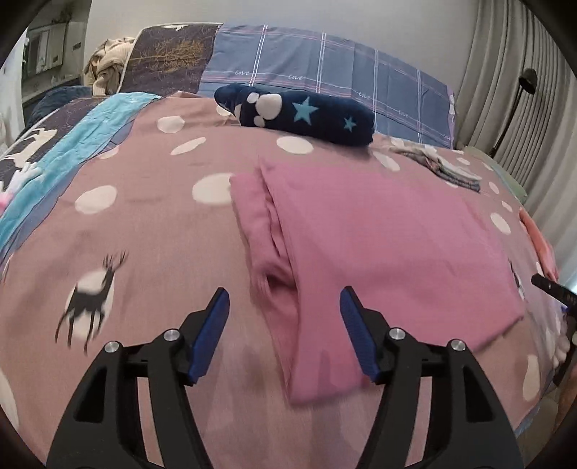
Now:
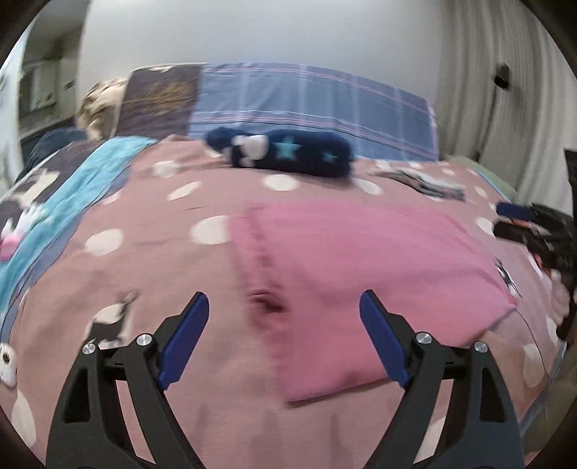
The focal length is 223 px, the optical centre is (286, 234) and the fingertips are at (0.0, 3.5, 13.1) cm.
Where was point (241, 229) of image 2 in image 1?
[248, 189]
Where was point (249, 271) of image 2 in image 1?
[254, 239]
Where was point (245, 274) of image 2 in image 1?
[249, 242]
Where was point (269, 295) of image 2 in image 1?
[277, 269]
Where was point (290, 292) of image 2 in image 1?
[301, 268]
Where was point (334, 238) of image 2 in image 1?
[351, 210]
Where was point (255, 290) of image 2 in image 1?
[261, 262]
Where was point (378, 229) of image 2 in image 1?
[397, 207]
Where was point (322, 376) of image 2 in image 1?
[335, 372]
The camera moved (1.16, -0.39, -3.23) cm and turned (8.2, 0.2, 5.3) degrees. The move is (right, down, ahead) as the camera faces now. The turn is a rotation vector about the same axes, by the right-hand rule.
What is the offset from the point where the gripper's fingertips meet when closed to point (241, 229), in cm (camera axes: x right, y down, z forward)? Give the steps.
In image 1: (248, 189)
Lens distortion: small
With the camera's turn undone = (248, 189) rotated by (-8.2, -0.2, -5.3) degrees = (245, 225)
Shift in x = 245 − 241 = 4 px, too small to triangulate
Estimated depth ≈ 28.8 cm
Right of the camera = (x − centre x) × depth / focal length = (241 − 286) × 28.8 / 223 = -5.8 cm
Down from the camera = (y − centre y) × depth / focal length = (229 − 234) × 28.8 / 223 = -0.6 cm
From the fingertips = (right, down, depth) − fingertips = (-5.8, -0.6, 28.8) − (0.0, 3.5, 13.1) = (-5.8, -4.1, 15.7) cm
Between the fingers? no
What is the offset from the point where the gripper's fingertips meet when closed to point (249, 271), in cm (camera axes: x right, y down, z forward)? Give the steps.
In image 1: (254, 239)
Lens distortion: small
With the camera's turn undone = (254, 239) rotated by (-8.2, -0.2, -5.3) degrees = (255, 274)
Shift in x = 255 − 249 = 6 px, too small to triangulate
Estimated depth ≈ 21.7 cm
Right of the camera = (x − centre x) × depth / focal length = (249 − 286) × 21.7 / 223 = -3.6 cm
Down from the camera = (y − centre y) × depth / focal length = (271 − 234) × 21.7 / 223 = 3.6 cm
From the fingertips = (right, down, depth) − fingertips = (-3.6, 3.6, 21.7) − (0.0, 3.5, 13.1) = (-3.6, 0.1, 8.6) cm
Between the fingers? no
